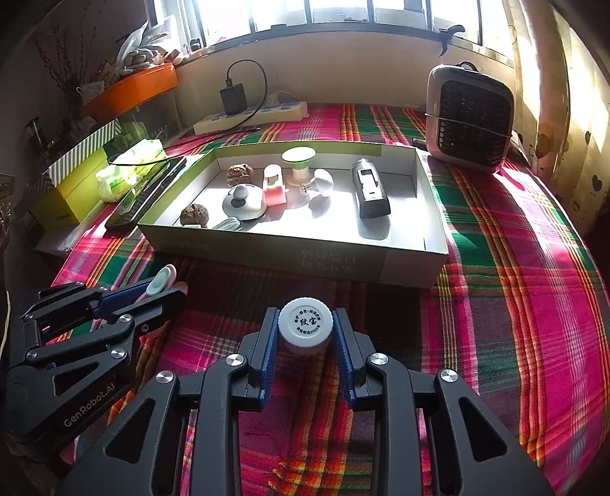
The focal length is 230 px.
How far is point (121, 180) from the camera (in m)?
0.287
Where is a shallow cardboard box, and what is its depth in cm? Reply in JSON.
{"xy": [290, 256], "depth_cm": 14.9}
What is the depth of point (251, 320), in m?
0.145
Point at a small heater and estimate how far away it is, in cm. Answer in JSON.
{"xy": [469, 115], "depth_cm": 18.4}
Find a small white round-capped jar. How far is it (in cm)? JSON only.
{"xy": [305, 324], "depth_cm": 10.9}
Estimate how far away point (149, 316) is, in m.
0.110
